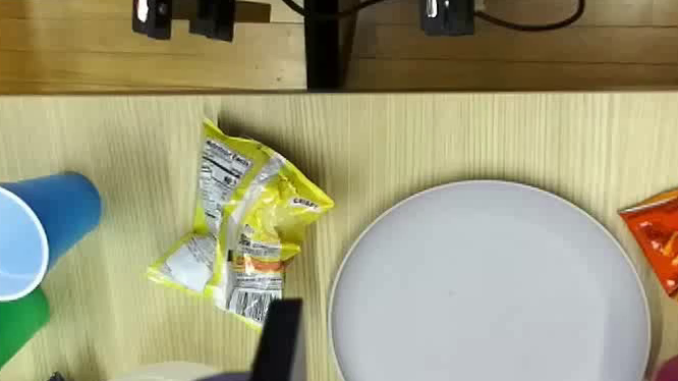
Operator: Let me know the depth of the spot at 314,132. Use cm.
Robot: Maybe 61.6 cm.
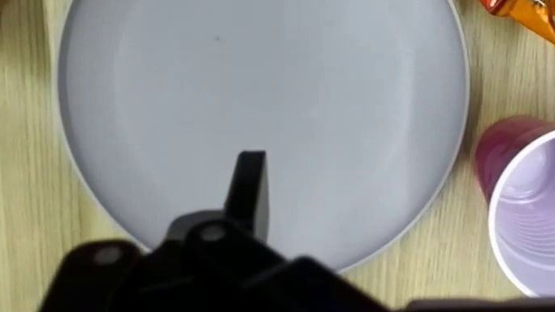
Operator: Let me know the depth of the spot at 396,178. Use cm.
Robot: Maybe 39.0 cm.
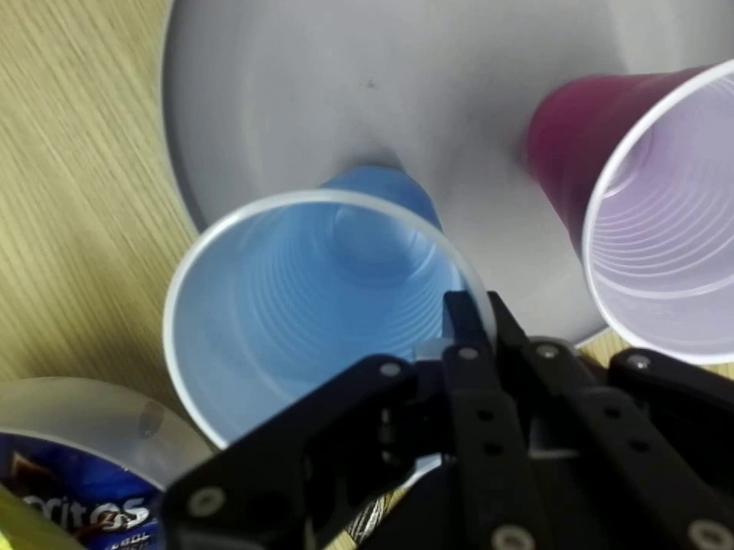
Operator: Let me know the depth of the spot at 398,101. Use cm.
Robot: Maybe 25.6 cm.
